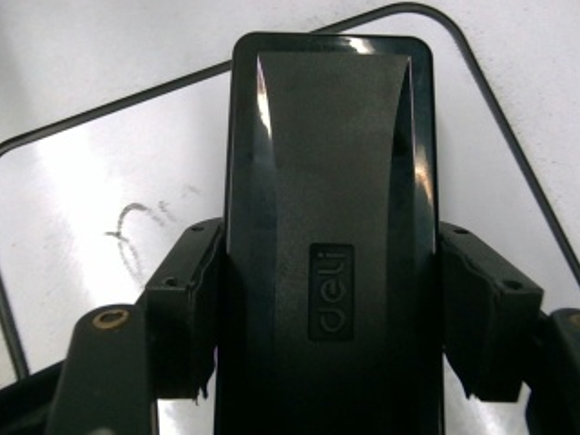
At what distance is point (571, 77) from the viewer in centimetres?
13.4

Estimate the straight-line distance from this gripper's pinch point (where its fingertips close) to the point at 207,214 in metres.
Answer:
0.03

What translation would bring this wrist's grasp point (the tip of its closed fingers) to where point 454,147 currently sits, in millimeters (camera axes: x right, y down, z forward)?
(44, -28, 12)

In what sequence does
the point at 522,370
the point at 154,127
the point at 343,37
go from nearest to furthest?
1. the point at 522,370
2. the point at 343,37
3. the point at 154,127

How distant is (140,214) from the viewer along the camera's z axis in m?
0.12

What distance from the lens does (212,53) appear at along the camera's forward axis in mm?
128

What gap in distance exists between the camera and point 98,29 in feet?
0.42

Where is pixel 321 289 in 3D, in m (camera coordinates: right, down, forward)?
(0.006, 0.014, 0.076)

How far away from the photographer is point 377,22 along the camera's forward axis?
0.13 meters

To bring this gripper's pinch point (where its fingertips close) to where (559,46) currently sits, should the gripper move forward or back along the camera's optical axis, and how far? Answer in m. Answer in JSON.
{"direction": "forward", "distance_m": 0.023}

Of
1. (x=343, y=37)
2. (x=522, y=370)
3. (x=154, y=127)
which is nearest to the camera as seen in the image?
(x=522, y=370)

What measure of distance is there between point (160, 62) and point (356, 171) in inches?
3.28

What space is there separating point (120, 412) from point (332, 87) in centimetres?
6.8

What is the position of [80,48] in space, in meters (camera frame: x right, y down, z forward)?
(-0.068, -0.055, 0.126)

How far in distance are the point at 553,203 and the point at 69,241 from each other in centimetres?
14.9

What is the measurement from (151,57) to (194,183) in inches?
1.81

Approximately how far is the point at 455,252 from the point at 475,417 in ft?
0.21

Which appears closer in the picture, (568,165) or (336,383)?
(336,383)

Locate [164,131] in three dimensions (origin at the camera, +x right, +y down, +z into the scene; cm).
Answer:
(-3.9, -2.6, 12.0)

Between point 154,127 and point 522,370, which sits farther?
point 154,127

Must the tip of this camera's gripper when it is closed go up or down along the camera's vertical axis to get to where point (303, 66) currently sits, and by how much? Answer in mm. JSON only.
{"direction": "up", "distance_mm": 38}

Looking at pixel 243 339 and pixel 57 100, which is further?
pixel 57 100

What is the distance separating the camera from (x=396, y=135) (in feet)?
0.26

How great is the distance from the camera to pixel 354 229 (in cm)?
7.8

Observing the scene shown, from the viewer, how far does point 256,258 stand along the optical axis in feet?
0.25

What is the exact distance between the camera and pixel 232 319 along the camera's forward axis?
76 millimetres

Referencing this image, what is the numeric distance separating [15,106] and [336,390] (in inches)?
4.97
